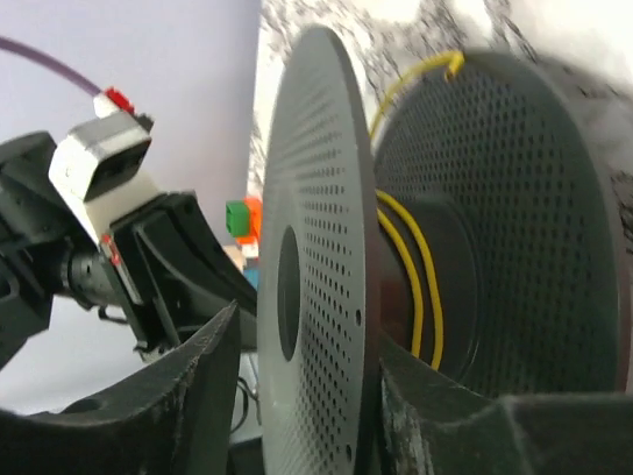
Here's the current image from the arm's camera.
Q1. Going by depth from the camera, is pixel (557, 293) the nearer one relative to pixel (178, 385)? (Y/N)
A1. N

Q2. Distance between pixel (178, 385) and pixel (200, 456) please
[centimeters]
A2. 1.6 centimetres

Q3. Find the depth of pixel (200, 456). [centimeters]
A3. 8.6 centimetres

Q4. Check whether pixel (598, 28) lies at a greater depth than pixel (26, 318). (Y/N)
A4. N

Q5. Is the distance from the camera to pixel (436, 283) smaller than the distance from the camera to pixel (158, 253)? (Y/N)
A5. Y

Q6. What's the spatial distance between pixel (26, 318) and pixel (158, 253)? [centimeters]
A6. 13.3 centimetres

